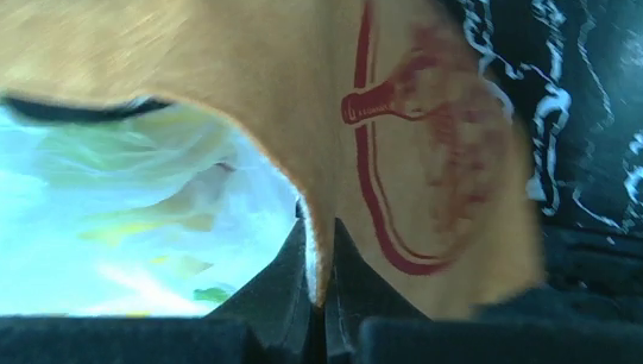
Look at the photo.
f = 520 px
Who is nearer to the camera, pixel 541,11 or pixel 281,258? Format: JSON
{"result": "pixel 281,258"}
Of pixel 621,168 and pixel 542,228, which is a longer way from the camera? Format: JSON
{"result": "pixel 542,228"}
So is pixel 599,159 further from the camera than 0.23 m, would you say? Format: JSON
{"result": true}
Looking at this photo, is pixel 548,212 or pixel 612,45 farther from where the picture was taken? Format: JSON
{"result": "pixel 548,212"}
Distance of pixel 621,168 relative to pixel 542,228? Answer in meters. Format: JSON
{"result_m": 0.081}
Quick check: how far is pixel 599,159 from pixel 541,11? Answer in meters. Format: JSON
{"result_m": 0.115}
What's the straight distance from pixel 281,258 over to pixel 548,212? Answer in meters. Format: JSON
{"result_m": 0.354}
